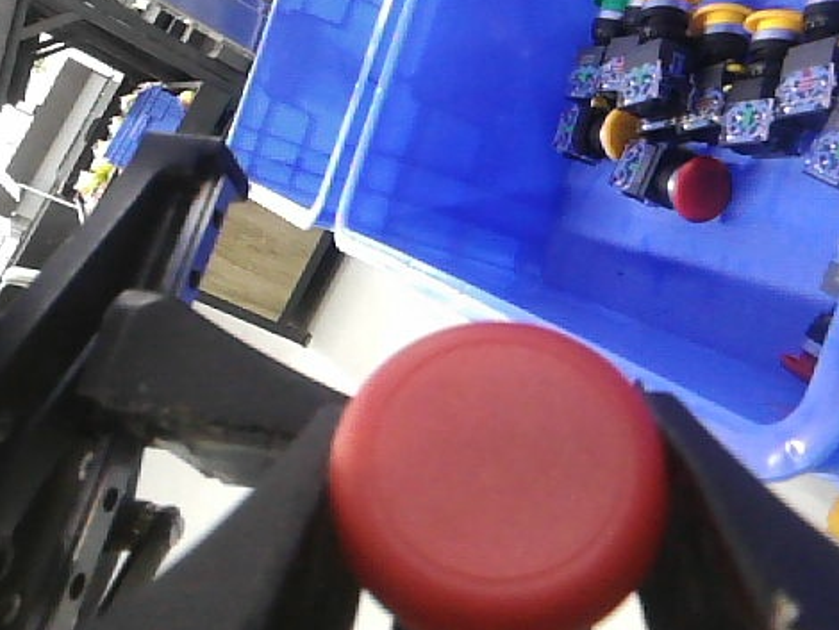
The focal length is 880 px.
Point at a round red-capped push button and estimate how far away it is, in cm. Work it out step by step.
Location: (498, 475)
Endpoints: (384, 364), (615, 606)
Span in the image = √((615 - 384)² + (606 - 364)²) = 335 px
True span ≈ 3.6 cm
Depth = focal length × true span / span in the image = 880 × 3.6 / 335 = 9.5 cm
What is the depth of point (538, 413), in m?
0.099
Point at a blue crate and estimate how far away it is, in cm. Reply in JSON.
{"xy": [304, 106], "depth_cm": 103.0}
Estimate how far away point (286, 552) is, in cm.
7.8
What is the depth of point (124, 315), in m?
0.152
